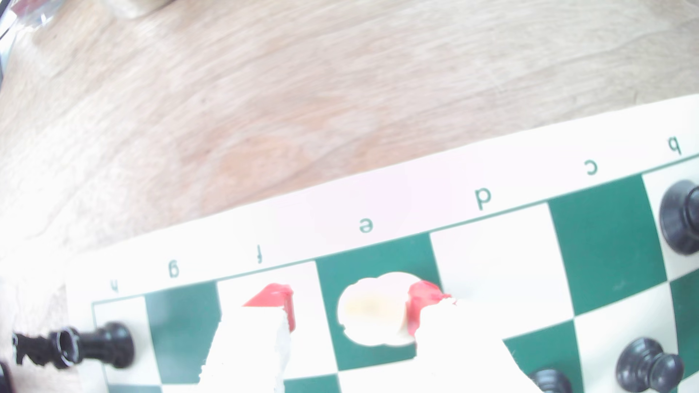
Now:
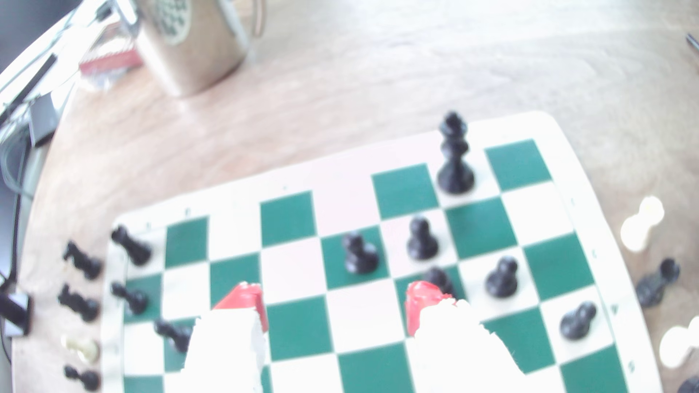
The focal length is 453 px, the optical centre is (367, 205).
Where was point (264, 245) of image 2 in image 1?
[339, 357]
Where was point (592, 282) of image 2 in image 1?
out of view
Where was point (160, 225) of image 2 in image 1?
[132, 288]
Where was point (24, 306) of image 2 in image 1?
[3, 379]
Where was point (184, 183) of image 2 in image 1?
[157, 198]
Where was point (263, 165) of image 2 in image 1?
[306, 161]
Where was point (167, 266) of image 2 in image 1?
[164, 373]
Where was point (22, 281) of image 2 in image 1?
out of view
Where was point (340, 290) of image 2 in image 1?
out of view
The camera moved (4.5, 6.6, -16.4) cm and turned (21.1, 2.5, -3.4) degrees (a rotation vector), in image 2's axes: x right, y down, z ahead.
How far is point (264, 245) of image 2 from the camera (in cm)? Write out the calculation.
Match in image 1: (339, 357)
Lens distortion: too large to triangulate
Estimated depth ≈ 27.0 cm
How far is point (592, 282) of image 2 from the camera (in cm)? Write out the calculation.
Match in image 1: out of view, so can't triangulate
Estimated depth ≈ 21.9 cm
